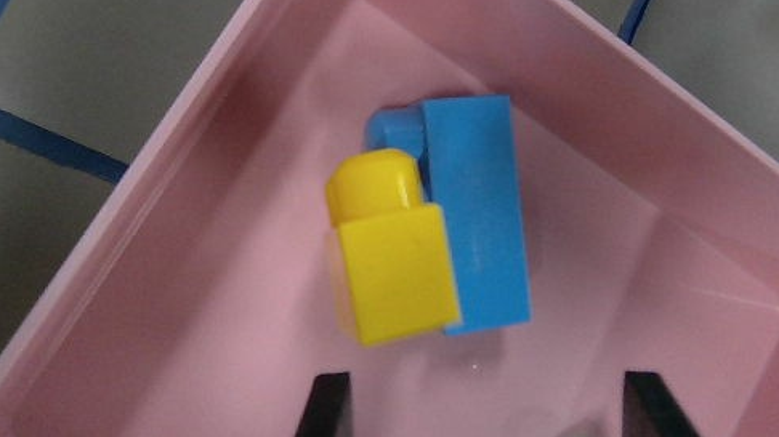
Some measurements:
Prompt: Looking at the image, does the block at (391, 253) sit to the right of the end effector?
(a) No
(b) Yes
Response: a

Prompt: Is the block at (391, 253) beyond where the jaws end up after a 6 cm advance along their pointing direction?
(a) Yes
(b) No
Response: a

